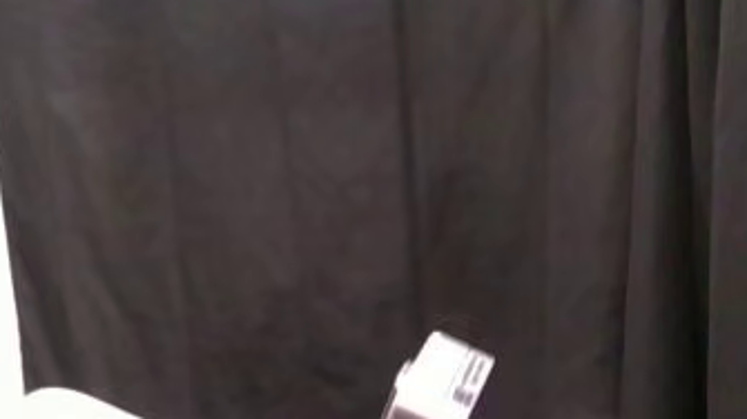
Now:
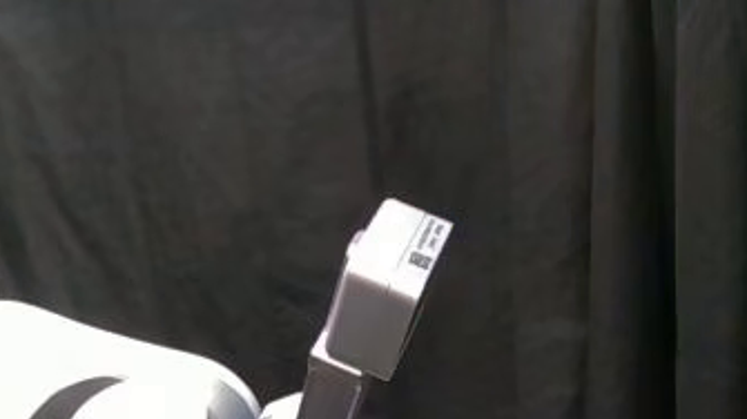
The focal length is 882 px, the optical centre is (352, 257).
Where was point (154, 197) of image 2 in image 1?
[196, 273]
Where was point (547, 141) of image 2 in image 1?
[583, 241]
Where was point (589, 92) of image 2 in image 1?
[627, 196]
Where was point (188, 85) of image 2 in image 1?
[235, 168]
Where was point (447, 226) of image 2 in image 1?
[488, 362]
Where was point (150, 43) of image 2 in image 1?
[202, 126]
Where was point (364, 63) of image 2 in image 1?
[407, 156]
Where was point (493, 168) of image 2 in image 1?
[530, 263]
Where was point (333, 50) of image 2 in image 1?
[377, 141]
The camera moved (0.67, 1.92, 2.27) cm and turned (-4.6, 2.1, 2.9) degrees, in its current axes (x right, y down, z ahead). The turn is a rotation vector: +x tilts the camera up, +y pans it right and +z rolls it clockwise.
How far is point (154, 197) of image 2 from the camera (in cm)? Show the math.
Same point in image 1: (196, 273)
Lens distortion: small
With the camera's turn undone = (196, 273) rotated by (4.6, -2.1, -2.9) degrees = (161, 211)
Disparity in y = 211 - 197 = 14 px
Pixels from centre = 211 - 257 = -46 px
Depth = (focal length * move down - pixels from centre * move ahead) / disparity = (882 * 1.92 - (-46) * 2.27) / 14 = (1693.44 - (-104.42)) / 14 = 1797.86 / 14 = 128.4 cm
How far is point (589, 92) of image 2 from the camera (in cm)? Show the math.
Same point in image 1: (627, 196)
Lens distortion: small
With the camera's turn undone = (627, 196) rotated by (4.6, -2.1, -2.9) degrees = (589, 112)
Disparity in y = 112 - 92 = 20 px
Pixels from centre = 112 - 257 = -145 px
Depth = (focal length * move down - pixels from centre * move ahead) / disparity = (882 * 1.92 - (-145) * 2.27) / 20 = (1693.44 - (-329.15)) / 20 = 2022.59 / 20 = 101.1 cm
